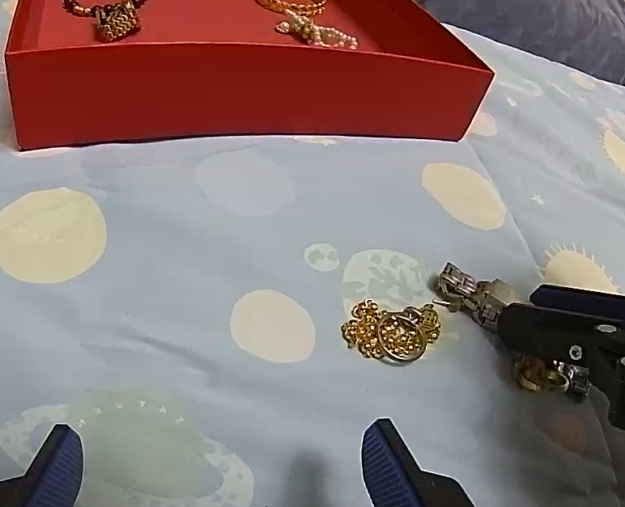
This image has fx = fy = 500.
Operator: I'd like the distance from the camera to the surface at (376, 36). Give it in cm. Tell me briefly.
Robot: About 34.6 cm from the camera.
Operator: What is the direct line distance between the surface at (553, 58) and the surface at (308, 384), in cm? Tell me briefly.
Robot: Estimated: 110.0 cm.
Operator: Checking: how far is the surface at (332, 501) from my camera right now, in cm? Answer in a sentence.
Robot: It's 13.4 cm away.
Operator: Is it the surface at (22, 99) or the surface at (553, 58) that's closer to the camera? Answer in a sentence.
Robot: The surface at (22, 99) is nearer the lens.
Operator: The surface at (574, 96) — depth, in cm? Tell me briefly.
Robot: Roughly 43.3 cm from the viewpoint.
